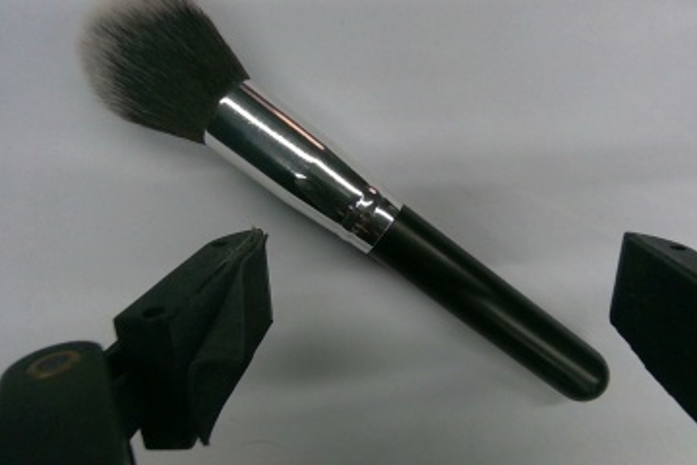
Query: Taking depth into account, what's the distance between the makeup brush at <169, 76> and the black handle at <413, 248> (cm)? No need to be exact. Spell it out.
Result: seven centimetres
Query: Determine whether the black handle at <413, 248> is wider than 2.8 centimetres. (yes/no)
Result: no
